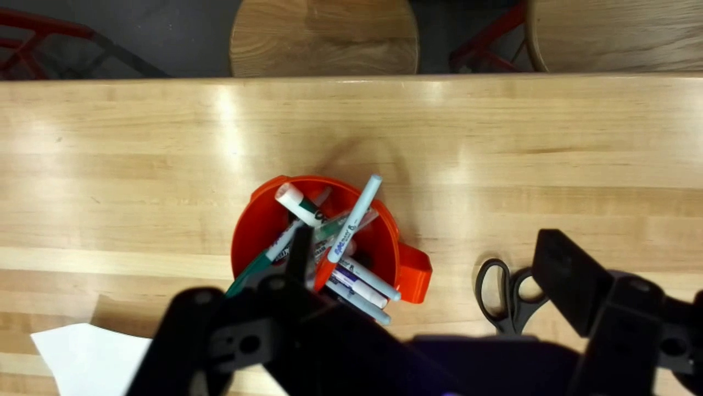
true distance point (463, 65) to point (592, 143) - 972 millimetres
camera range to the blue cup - Not in this picture
